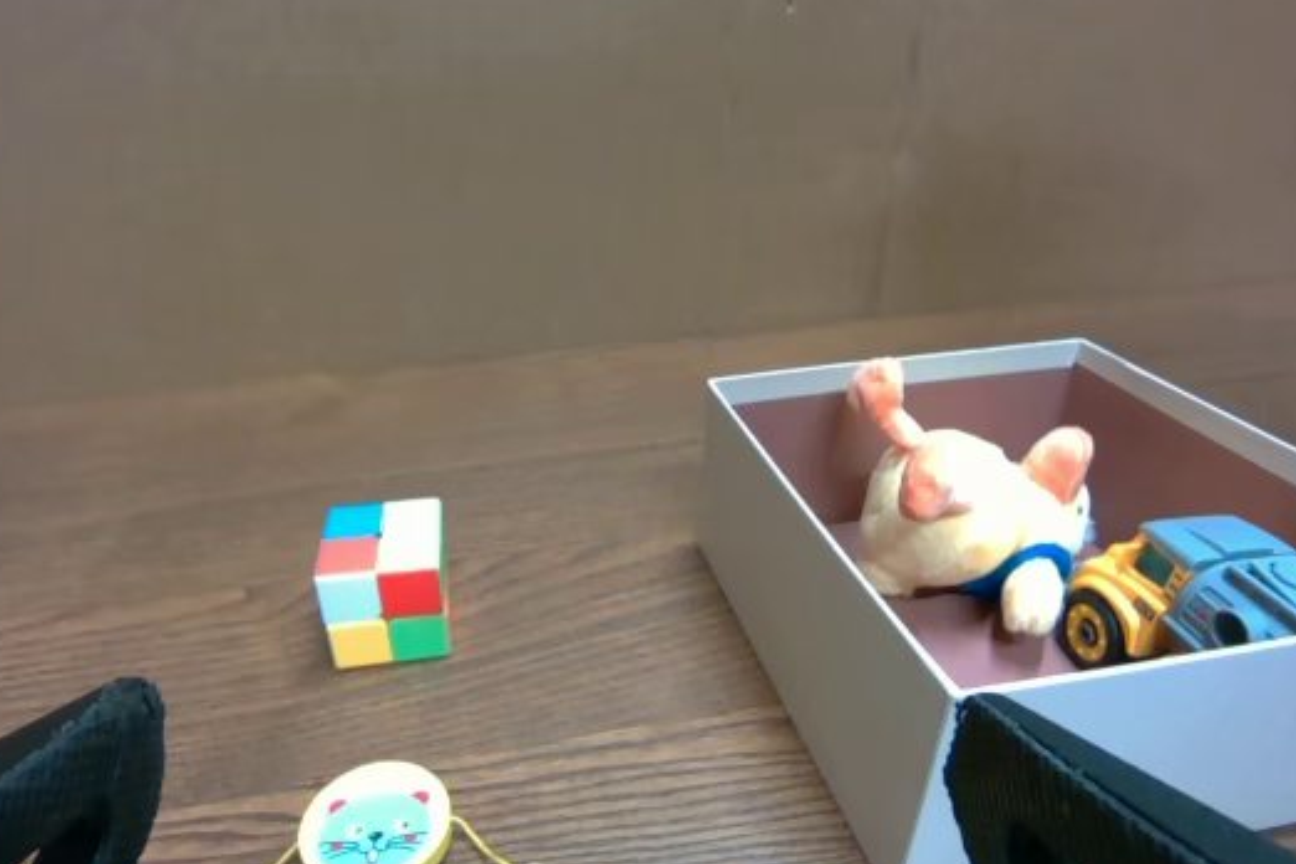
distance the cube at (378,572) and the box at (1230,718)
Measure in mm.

about 274 millimeters

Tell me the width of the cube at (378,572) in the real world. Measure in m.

about 0.050 meters

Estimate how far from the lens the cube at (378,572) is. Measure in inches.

about 12.4 inches

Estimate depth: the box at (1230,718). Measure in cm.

about 22.1 centimeters

